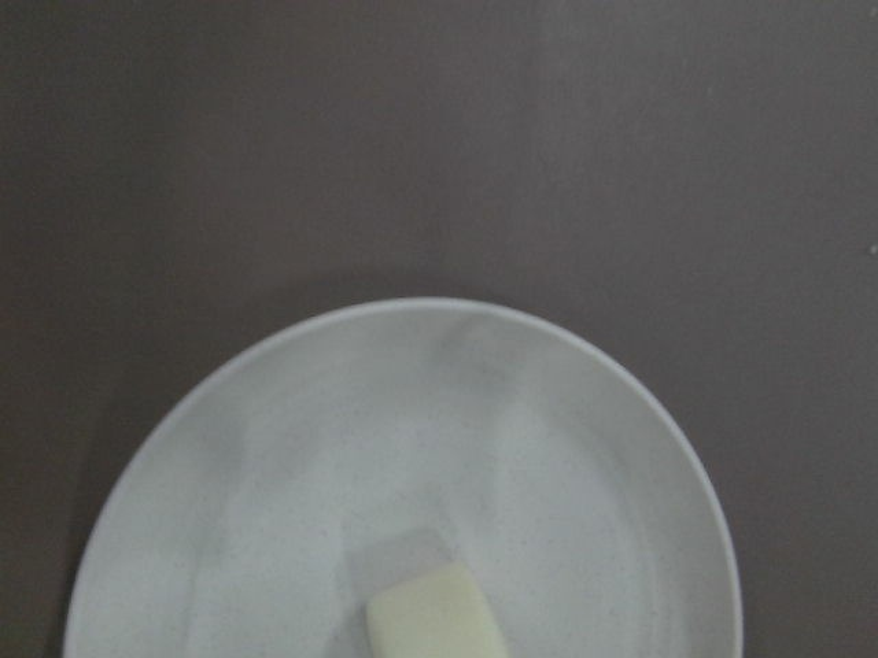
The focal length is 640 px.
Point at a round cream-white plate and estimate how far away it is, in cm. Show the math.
Position in the image: (386, 442)
Endpoints: (121, 478), (707, 478)
Apparent size = 707 - 121 = 586 px
True size ≈ 19.9 cm
Depth = focal length * true size / apparent size = 640 * 19.9 / 586 = 21.7 cm
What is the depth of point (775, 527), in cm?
25.4
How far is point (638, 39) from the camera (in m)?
0.264
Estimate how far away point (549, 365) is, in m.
0.230
